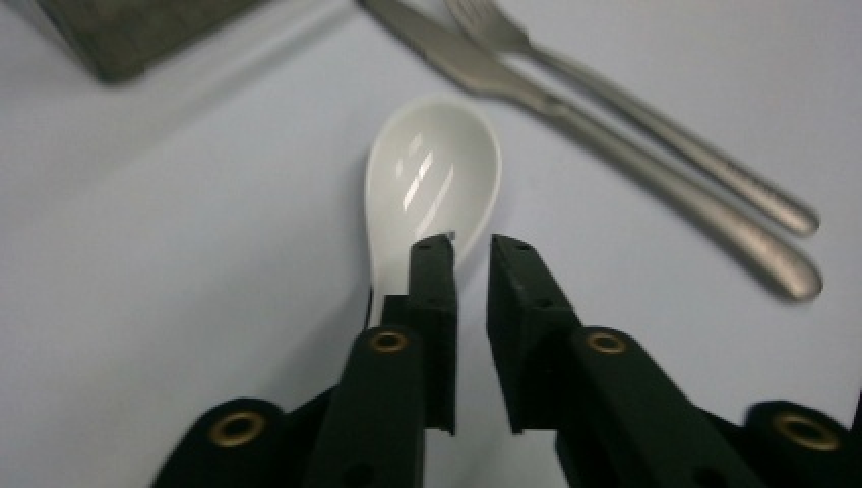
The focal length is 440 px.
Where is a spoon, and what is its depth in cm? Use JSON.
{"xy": [432, 169], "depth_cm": 14.3}
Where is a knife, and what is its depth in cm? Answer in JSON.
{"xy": [777, 263], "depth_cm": 15.3}
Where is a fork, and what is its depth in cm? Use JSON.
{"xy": [486, 25], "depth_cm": 19.7}
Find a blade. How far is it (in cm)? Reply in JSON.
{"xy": [444, 47], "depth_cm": 18.6}
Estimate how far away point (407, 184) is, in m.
0.137
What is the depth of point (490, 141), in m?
0.148
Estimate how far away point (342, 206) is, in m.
0.151
